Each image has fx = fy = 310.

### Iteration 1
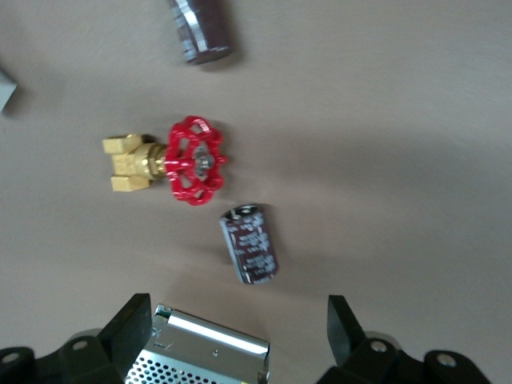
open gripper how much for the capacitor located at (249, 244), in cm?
2.8
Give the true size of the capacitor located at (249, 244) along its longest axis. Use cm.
5.3

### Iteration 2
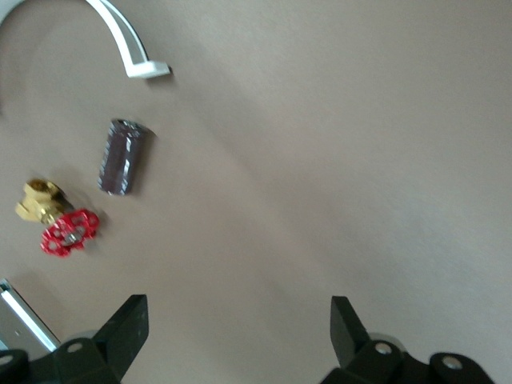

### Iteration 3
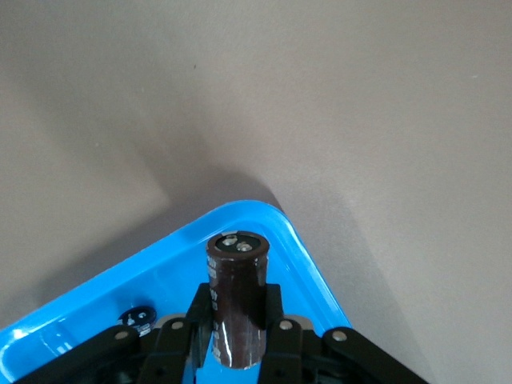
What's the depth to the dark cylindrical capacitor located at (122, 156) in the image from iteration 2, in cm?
26.2
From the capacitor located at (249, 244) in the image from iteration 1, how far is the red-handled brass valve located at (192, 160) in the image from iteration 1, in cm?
6.7
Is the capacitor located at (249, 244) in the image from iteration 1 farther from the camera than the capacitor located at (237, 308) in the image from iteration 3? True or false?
true
